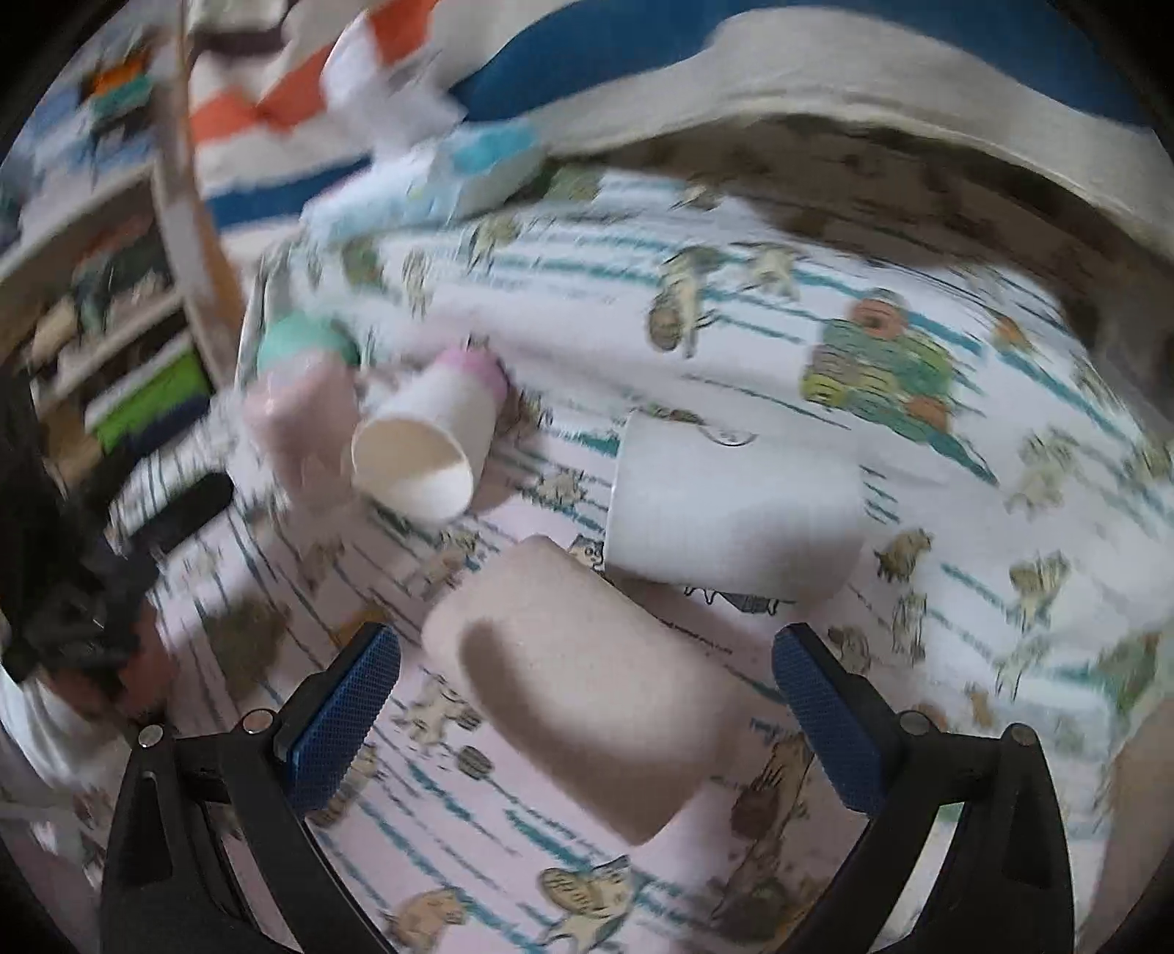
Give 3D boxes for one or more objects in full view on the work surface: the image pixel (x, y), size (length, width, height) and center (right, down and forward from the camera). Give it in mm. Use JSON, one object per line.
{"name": "white cup", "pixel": [704, 506], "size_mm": [109, 48, 80], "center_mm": [66, 26, 197]}

